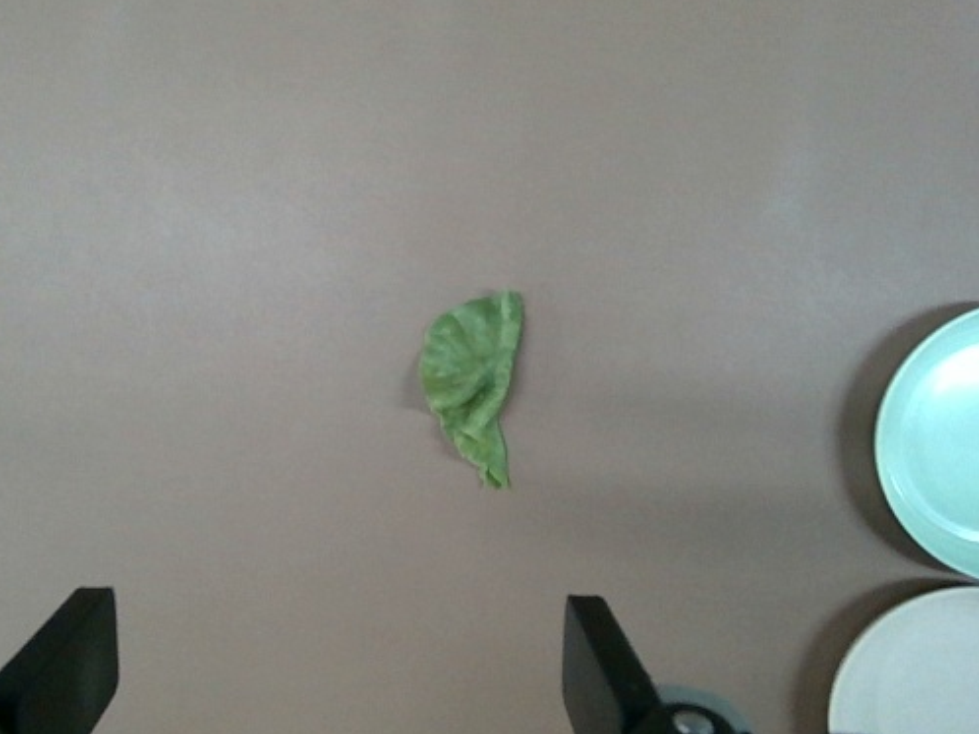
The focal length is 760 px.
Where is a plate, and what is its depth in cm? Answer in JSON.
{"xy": [944, 420], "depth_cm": 54.1}
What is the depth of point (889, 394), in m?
0.53
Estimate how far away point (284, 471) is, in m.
0.58
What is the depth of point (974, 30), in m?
0.54
